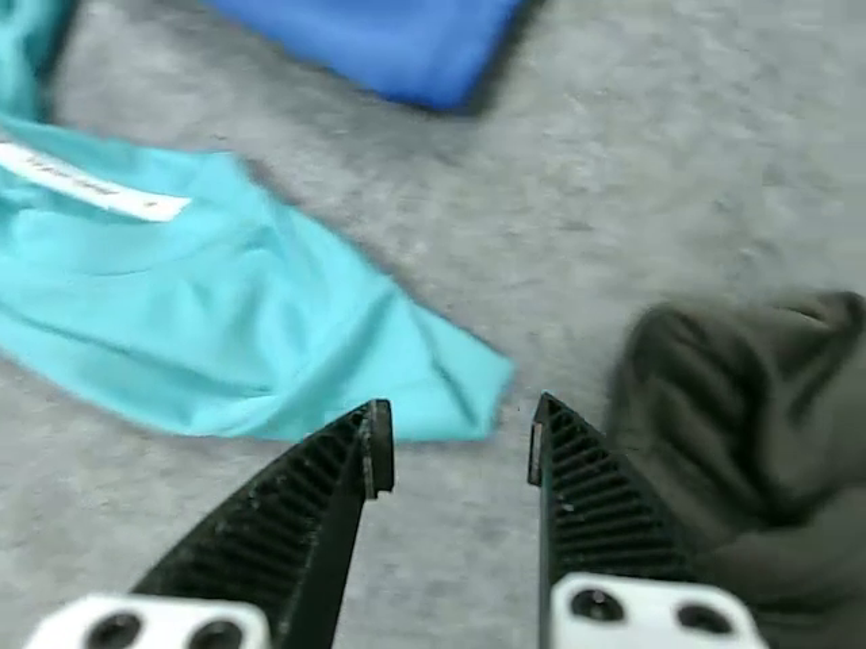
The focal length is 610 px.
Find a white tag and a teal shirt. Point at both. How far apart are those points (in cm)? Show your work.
White tag: pixel (95, 187), depth ≈ 21.1 cm
Teal shirt: pixel (232, 326), depth ≈ 20.4 cm
Difference across the image ≈ 6.8 cm
Depth difference = 21.1 − 20.4 = 0.7 cm
Straight-line distance = √(difference across the image² + depth difference²) = √(6.8² + 0.7²) = 6.8 cm
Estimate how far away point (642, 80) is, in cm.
23.2
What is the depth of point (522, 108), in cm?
22.6
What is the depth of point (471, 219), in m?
0.224
